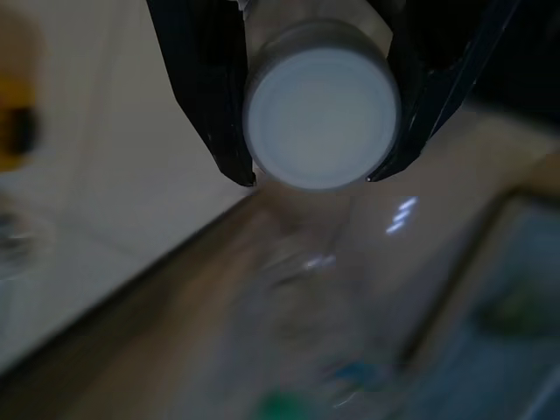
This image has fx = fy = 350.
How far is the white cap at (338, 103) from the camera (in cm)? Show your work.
Actual size ≈ 3.3 cm
Edge pixels: (244, 103), (400, 103)
Size in the image = 400 − 244 = 156 px
Distance from the camera = focal length × actual size ÷ size in the image = 350 × 3.3 ÷ 156 = 7.4 cm
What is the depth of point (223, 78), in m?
0.07
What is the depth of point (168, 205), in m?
0.81
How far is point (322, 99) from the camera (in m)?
0.07
